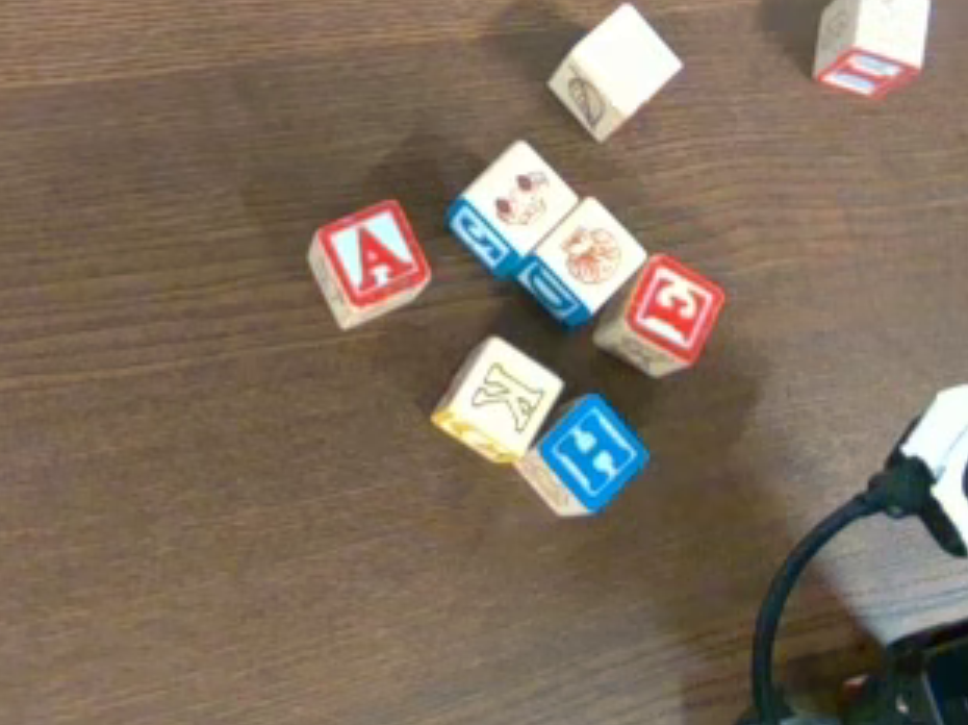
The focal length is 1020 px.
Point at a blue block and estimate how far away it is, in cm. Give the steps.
Pixel: (594, 454)
Endpoints: (560, 420), (622, 482)
Size in the image = √((622 − 560)² + (482 − 420)²) = 88 px
True size ≈ 3.0 cm
Depth = focal length × true size ÷ size in the image = 1020 × 3.0 ÷ 88 = 34.8 cm
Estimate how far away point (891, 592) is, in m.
0.401
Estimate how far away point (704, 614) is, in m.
0.382
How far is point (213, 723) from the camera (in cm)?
33.9
